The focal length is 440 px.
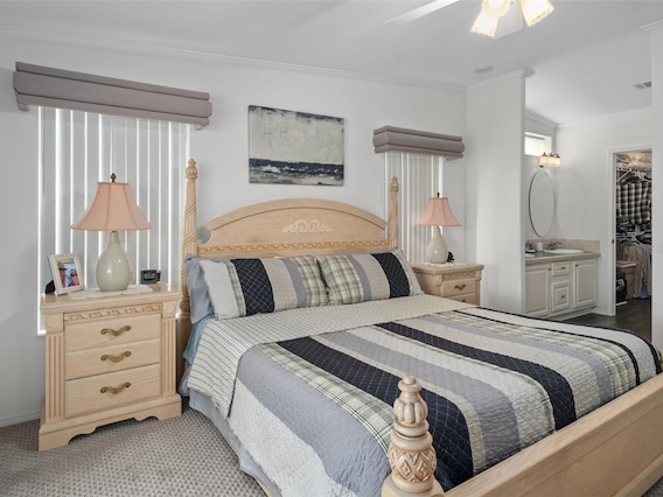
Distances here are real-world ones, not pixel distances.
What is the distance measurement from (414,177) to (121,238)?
2611 millimetres

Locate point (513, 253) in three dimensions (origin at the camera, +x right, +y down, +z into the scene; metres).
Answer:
(1.67, 0.05, 4.10)

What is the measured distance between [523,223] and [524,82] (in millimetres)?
1268

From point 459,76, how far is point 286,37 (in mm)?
1823

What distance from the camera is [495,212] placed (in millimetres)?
4241

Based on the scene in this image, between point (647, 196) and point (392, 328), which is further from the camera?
point (647, 196)

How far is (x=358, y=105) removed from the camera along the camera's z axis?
3.82 meters

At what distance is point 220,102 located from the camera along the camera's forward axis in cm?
319

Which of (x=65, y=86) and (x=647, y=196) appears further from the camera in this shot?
(x=647, y=196)

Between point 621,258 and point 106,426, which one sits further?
point 621,258

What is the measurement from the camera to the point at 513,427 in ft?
4.69

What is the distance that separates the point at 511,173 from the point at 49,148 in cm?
369

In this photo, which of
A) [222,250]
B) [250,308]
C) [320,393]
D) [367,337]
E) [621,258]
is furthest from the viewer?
[621,258]

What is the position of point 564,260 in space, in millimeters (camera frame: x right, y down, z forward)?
(2634, 138, 5042)

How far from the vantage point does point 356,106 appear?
3808 millimetres

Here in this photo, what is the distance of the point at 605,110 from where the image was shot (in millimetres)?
5097

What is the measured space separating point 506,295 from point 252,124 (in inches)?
109

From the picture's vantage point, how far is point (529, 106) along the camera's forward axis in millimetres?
5140

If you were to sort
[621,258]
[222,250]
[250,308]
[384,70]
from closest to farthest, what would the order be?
[250,308]
[222,250]
[384,70]
[621,258]

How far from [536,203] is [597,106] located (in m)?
1.25

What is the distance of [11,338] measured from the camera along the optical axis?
8.45 feet

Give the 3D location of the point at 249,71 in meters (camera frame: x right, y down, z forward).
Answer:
(-0.63, -1.34, 3.30)

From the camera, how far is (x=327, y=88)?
144 inches
